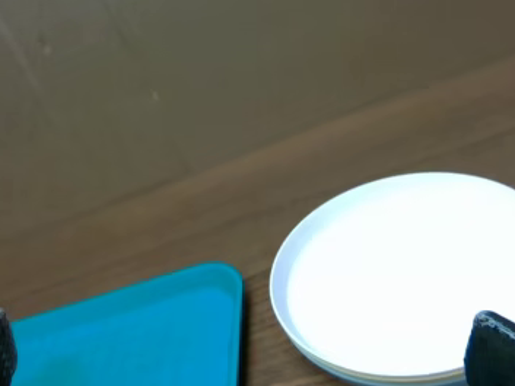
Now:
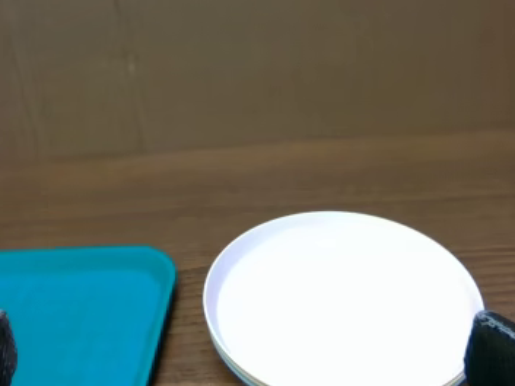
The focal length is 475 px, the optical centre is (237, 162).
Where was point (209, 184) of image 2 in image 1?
[258, 186]
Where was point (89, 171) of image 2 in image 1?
[145, 205]
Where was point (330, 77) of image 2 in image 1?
[348, 48]
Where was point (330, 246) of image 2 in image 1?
[387, 215]
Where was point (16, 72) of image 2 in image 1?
[55, 133]
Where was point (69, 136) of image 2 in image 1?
[118, 178]
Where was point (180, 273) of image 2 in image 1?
[247, 280]
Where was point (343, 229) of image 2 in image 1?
[396, 194]
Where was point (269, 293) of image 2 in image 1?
[336, 278]
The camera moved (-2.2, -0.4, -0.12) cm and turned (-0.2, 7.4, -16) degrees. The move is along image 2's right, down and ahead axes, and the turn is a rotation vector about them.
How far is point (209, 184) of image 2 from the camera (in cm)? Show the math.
In image 1: (258, 186)
Lens distortion: small
With the camera's turn undone = (258, 186) rotated by (0.2, -7.4, 16) degrees = (190, 181)
Disparity in x = 190 - 209 = -19 px
Pixels from centre = 190 - 237 = -47 px
Depth = (focal length × move right - pixels from centre × move ahead) / disparity = (475 × (-2.2) - (-47) × (-0.12)) / (-19) = (-1045 - 5.64) / (-19) = -1050.64 / (-19) = 55.3 cm
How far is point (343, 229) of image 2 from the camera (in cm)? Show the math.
In image 1: (396, 194)
Lens distortion: small
With the camera's turn undone = (396, 194) rotated by (0.2, -7.4, 16) degrees = (317, 224)
Disparity in x = 317 - 343 = -26 px
Pixels from centre = 317 - 237 = 80 px
Depth = (focal length × move right - pixels from centre × move ahead) / disparity = (475 × (-2.2) - 80 × (-0.12)) / (-26) = (-1045 - (-9.6)) / (-26) = -1035.4 / (-26) = 39.8 cm
